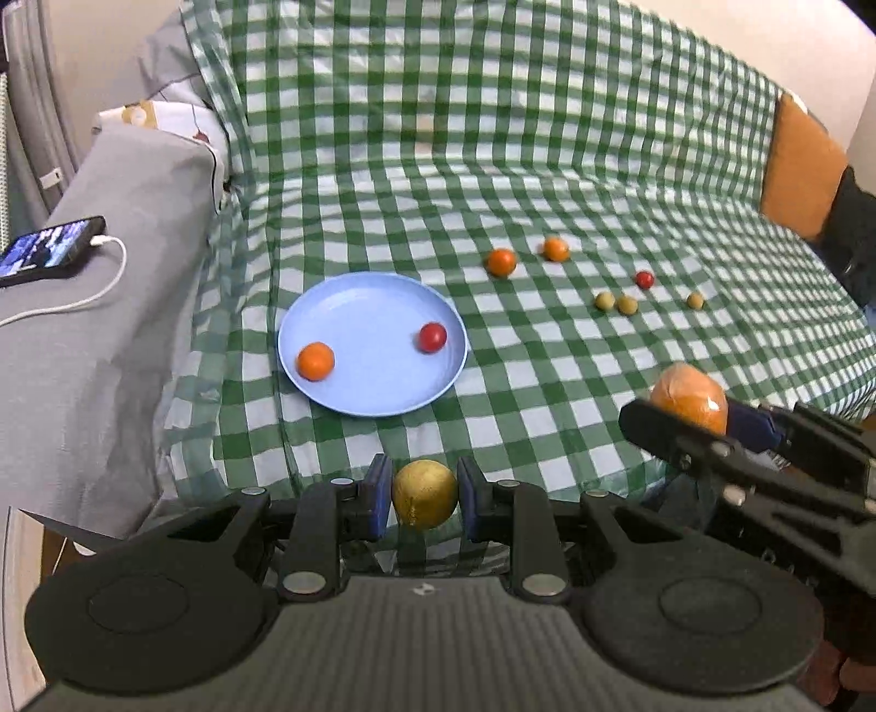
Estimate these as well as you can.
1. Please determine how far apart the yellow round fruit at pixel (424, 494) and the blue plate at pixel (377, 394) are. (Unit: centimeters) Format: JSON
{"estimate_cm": 27.5}
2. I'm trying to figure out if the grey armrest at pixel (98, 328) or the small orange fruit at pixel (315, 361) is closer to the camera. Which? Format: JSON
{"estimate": "grey armrest"}
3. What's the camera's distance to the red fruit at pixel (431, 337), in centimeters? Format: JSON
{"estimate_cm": 42.5}
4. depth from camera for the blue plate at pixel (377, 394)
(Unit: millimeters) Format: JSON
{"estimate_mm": 395}
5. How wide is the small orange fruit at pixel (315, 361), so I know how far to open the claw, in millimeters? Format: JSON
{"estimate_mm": 37}
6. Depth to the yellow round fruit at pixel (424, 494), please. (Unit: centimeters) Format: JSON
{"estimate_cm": 12.4}
